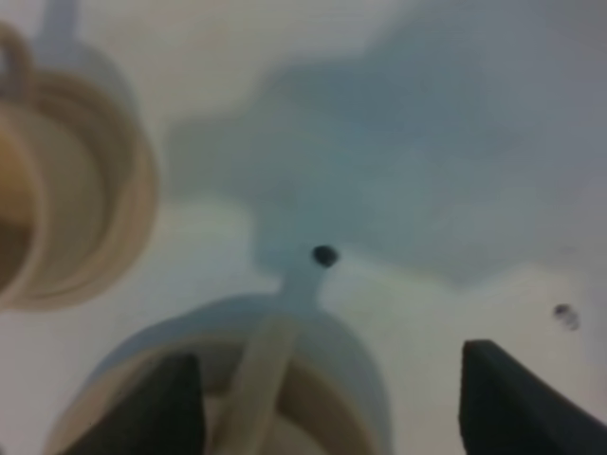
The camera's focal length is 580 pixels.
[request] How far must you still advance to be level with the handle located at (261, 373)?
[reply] 3.9 centimetres
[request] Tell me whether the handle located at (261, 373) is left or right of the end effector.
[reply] Left
